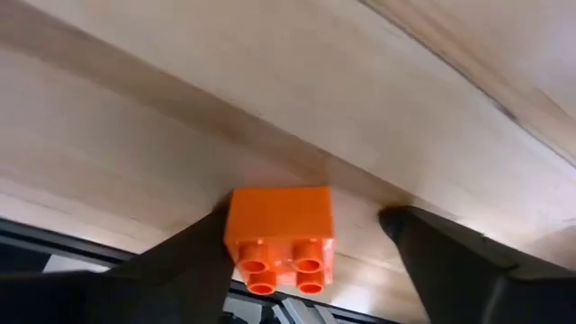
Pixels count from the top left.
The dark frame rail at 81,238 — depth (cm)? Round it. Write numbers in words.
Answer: ten centimetres
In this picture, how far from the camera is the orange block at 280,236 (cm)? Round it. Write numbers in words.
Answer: eight centimetres
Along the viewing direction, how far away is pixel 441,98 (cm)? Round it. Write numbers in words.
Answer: seven centimetres
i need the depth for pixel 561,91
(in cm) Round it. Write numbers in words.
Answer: seven centimetres
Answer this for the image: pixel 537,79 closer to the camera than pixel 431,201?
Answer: yep
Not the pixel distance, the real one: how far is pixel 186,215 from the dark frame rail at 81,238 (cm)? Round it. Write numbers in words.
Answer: four centimetres
